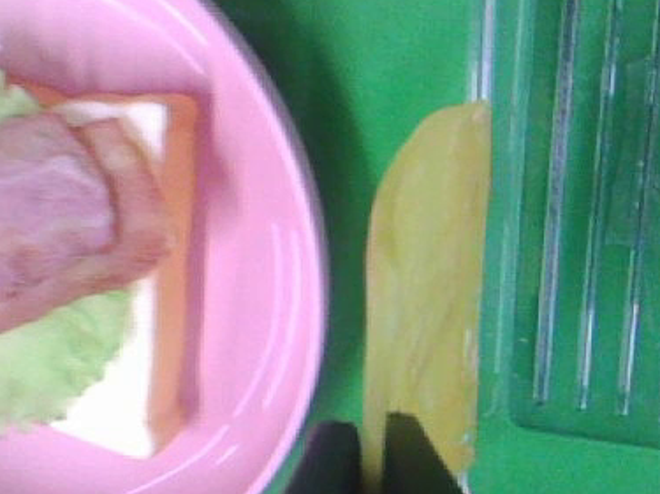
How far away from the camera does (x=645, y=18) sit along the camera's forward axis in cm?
21.8

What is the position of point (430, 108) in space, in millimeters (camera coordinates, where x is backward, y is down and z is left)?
(-239, -38, -27)

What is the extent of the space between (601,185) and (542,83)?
0.031m

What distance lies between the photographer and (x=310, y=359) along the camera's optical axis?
23.2 centimetres

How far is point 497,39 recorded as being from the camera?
0.753 feet

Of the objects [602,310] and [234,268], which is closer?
[602,310]

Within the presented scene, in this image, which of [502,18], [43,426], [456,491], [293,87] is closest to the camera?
[456,491]

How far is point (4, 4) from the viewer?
266mm

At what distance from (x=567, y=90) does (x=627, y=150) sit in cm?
2.2

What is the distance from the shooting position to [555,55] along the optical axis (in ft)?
0.741

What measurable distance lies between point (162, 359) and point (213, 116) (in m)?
0.073

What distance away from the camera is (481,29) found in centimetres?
23.0

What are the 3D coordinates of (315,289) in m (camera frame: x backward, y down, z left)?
(-0.226, 0.011, 0.004)

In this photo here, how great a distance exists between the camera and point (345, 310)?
261 millimetres

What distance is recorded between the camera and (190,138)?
0.248m

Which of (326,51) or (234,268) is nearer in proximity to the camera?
(326,51)

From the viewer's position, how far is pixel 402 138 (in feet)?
0.797

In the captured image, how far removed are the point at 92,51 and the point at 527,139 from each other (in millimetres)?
129

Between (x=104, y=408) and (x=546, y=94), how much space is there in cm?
15.5

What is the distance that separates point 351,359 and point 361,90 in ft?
0.262

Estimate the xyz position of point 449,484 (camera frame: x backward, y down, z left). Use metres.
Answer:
(-0.096, 0.026, -0.013)

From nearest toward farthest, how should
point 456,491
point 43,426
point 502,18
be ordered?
point 456,491, point 502,18, point 43,426

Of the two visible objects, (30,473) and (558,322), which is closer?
(558,322)
